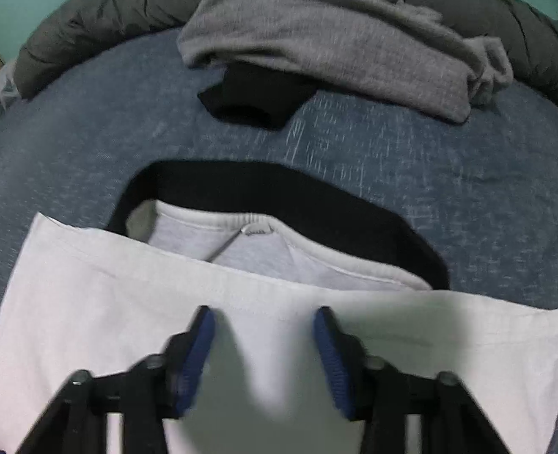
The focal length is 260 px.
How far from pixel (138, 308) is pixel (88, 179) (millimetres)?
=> 159
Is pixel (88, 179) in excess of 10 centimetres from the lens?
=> yes
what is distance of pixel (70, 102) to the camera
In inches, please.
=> 12.1
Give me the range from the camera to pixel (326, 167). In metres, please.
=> 0.180
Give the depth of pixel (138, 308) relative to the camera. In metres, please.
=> 0.119
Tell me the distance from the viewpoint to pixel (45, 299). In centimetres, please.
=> 12.5
